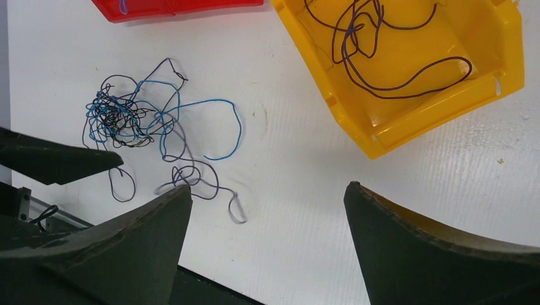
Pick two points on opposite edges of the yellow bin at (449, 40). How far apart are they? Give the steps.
True size ≈ 14.4 cm
Edges: (314, 79), (523, 79)
Size in the image = 523 − 314 = 209 px
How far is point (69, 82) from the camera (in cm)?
47.3
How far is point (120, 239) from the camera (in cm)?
7.8
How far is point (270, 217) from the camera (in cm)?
32.9
